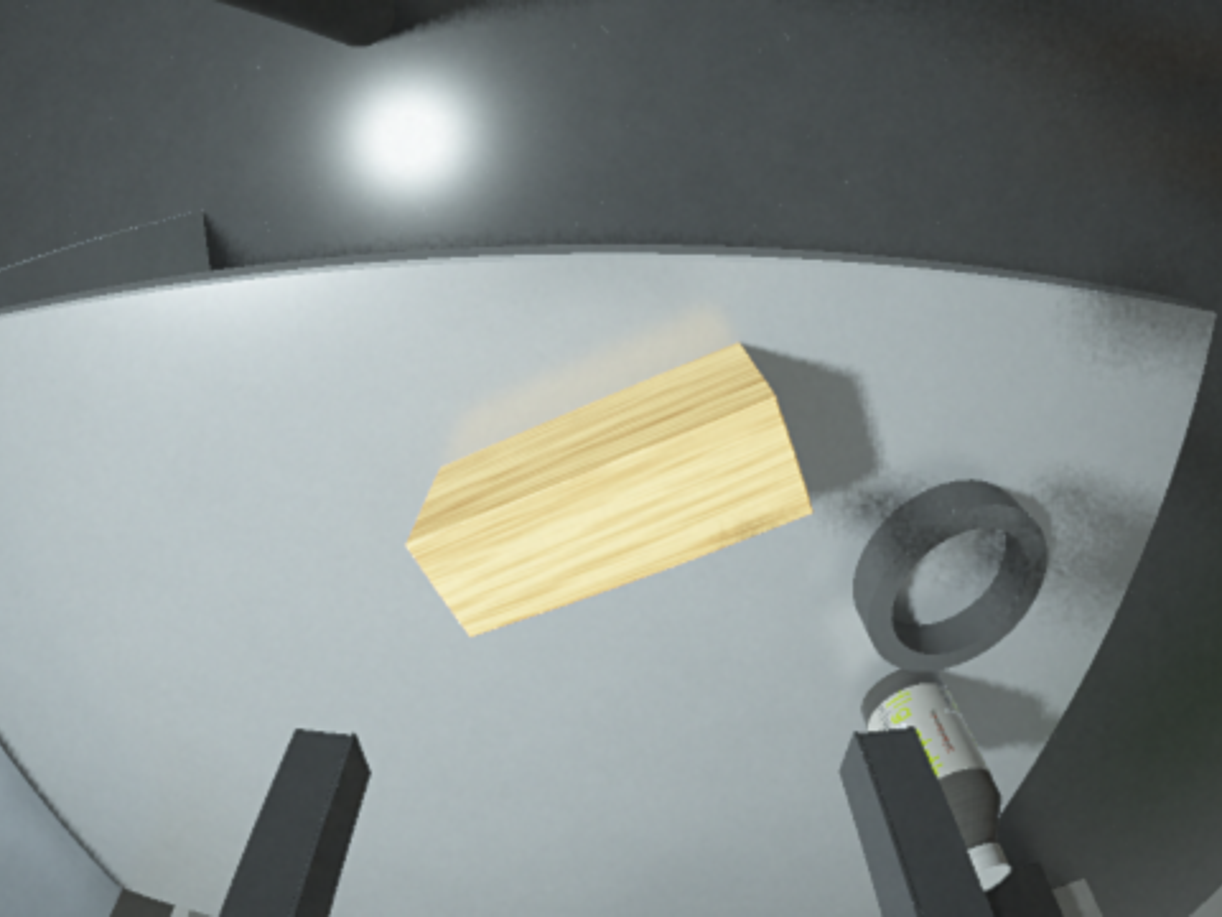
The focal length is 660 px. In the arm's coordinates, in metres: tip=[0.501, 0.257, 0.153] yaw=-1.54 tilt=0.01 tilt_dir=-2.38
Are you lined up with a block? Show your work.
Block: at (609, 492)
Spot straight below the gripper: (600, 394)
Gap right in the picture: about 0.003 m
Gap up in the picture: about -0.011 m
Picture right, in the arm's axes = (cos(yaw), sin(yaw)) = (cos(-1.54), sin(-1.54)) = (0.031, -1.000)
Picture up, in the arm's axes = (-sin(yaw), cos(yaw)) = (1.000, 0.031)
Move = gap right * picture right + gap up * picture up = 0.003 * (0.031, -1.000) + (-0.011) * (1.000, 0.031) = (-0.011, -0.003) m
Goal = tip + move = (0.501, 0.257) + (-0.011, -0.003) = (0.490, 0.254) m
Length of the move = sqrt((-0.011)^2 + (-0.003)^2) = 0.011 m
Lined up (within 0.02 m)? 0.011 < 0.02, so yes
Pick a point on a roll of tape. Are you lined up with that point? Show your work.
Roll of tape: at (922, 533)
Spot straight below the gripper: (600, 394)
Gap right in the picture: about 0.139 m
Gap up in the picture: about -0.054 m
Picture right, in the arm's axes = (cos(yaw), sin(yaw)) = (cos(-1.54), sin(-1.54)) = (0.031, -1.000)
Picture up, in the arm's axes = (-sin(yaw), cos(yaw)) = (1.000, 0.031)
Move = gap right * picture right + gap up * picture up = 0.139 * (0.031, -1.000) + (-0.054) * (1.000, 0.031) = (-0.050, -0.141) m
Goal = tip + move = (0.501, 0.257) + (-0.050, -0.141) = (0.451, 0.116) m
Length of the move = sqrt((-0.050)^2 + (-0.141)^2) = 0.150 m
Lined up (within 0.02 m)? 0.150 >= 0.02, so no
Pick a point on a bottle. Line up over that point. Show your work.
Bottle: at (948, 755)
Spot straight below the gripper: (600, 394)
Gap right in the picture: about 0.169 m
Gap up in the picture: about -0.160 m
Picture right, in the arm's axes = (cos(yaw), sin(yaw)) = (cos(-1.54), sin(-1.54)) = (0.031, -1.000)
Picture up, in the arm's axes = (-sin(yaw), cos(yaw)) = (1.000, 0.031)
Move = gap right * picture right + gap up * picture up = 0.169 * (0.031, -1.000) + (-0.160) * (1.000, 0.031) = (-0.155, -0.174) m
Goal = tip + move = (0.501, 0.257) + (-0.155, -0.174) = (0.346, 0.083) m
Length of the move = sqrt((-0.155)^2 + (-0.174)^2) = 0.233 m
Lined up to begin with (within 0.02 m)? 0.233 >= 0.02, so no
